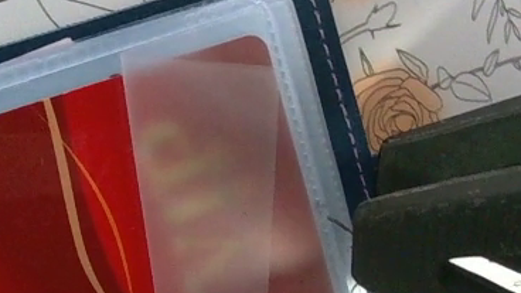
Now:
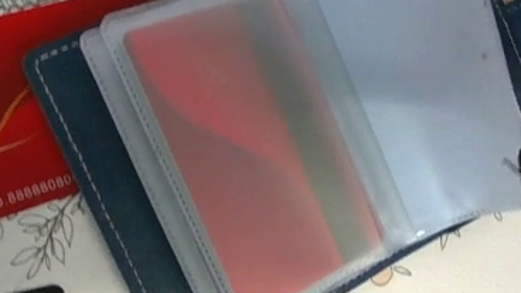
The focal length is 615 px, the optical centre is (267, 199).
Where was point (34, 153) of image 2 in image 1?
out of view
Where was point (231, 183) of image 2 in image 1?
out of view
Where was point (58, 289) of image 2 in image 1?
out of view
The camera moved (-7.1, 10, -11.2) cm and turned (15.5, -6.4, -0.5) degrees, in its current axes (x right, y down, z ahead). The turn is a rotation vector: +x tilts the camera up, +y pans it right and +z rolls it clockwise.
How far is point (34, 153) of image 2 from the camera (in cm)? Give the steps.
In image 1: out of view, so can't triangulate
Depth by eye ~ 17.2 cm
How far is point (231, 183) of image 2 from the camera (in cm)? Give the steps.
In image 1: out of view, so can't triangulate
Depth by eye ~ 17.5 cm
